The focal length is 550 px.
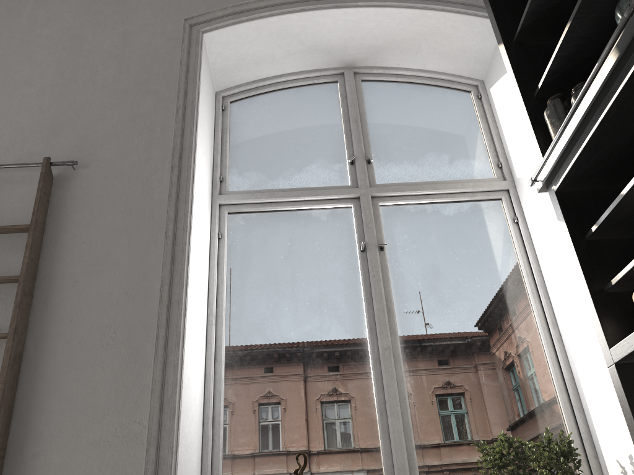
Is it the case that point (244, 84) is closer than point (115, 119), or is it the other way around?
point (115, 119)

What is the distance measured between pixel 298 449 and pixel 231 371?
497mm

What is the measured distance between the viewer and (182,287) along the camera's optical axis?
93.1 inches

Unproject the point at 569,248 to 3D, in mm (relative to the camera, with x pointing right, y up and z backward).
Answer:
(958, -26, -2085)

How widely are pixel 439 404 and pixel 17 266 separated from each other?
2.04 meters

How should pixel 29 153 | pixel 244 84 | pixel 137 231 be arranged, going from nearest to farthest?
pixel 137 231
pixel 29 153
pixel 244 84

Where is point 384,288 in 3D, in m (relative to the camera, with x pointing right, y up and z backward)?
(0.36, -0.25, -2.93)

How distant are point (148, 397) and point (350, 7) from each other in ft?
8.24

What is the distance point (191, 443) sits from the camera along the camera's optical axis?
7.47ft

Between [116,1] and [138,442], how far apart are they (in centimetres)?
264

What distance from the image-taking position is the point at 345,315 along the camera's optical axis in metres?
2.87

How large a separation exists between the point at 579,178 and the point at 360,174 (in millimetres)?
1399

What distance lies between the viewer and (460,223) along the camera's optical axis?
3158mm

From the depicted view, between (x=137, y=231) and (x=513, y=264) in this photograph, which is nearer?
(x=137, y=231)

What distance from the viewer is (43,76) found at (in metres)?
3.03

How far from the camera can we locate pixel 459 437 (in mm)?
2562

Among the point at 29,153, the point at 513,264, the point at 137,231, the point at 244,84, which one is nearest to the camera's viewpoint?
the point at 137,231

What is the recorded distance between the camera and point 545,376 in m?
2.71

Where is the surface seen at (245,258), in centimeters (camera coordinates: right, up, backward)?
(-40, -9, -303)

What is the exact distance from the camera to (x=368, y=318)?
9.32ft

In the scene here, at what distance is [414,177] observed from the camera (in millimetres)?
3325

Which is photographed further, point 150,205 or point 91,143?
point 91,143

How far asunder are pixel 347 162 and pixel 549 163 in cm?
144
